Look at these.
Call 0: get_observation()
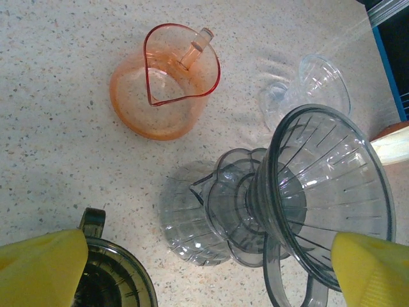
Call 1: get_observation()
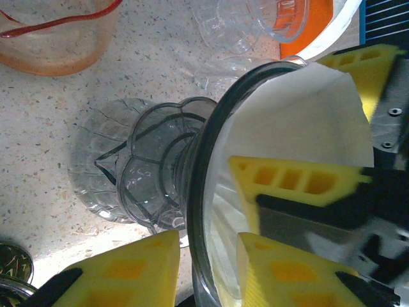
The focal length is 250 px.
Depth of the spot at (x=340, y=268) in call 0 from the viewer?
8.7 centimetres

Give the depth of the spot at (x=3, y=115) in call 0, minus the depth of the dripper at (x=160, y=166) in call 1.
7.3 centimetres

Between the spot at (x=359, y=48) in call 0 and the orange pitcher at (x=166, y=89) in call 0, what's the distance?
56.0 centimetres

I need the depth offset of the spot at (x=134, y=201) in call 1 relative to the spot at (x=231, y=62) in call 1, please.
-17.4 centimetres

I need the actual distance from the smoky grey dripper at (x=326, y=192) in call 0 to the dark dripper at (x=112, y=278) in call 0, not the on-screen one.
16.9 centimetres

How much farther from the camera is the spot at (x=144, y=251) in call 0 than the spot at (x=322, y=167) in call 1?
15.1 centimetres

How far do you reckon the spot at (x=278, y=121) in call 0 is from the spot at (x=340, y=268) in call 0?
31.5 centimetres

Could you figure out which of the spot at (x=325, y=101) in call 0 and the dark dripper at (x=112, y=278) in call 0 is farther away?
The spot at (x=325, y=101) in call 0

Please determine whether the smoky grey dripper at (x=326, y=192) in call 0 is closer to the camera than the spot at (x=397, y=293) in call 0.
No

